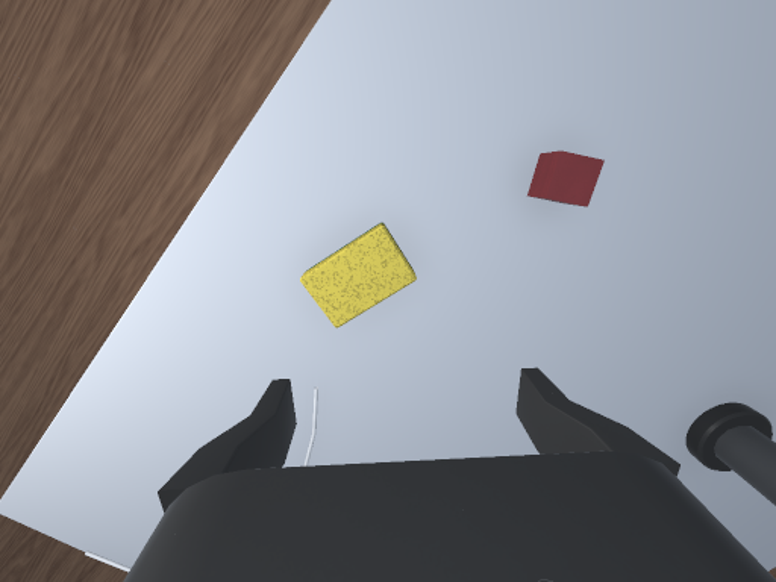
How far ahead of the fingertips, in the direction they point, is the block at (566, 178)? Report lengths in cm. roughly 18.3 cm
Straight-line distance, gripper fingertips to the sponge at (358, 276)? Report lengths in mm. roughly 195 mm
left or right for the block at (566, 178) right
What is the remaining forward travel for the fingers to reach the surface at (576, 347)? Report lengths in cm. roughly 21.7 cm
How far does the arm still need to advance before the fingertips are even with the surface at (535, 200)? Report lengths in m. roughly 0.222 m
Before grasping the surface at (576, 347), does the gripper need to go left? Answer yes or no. no
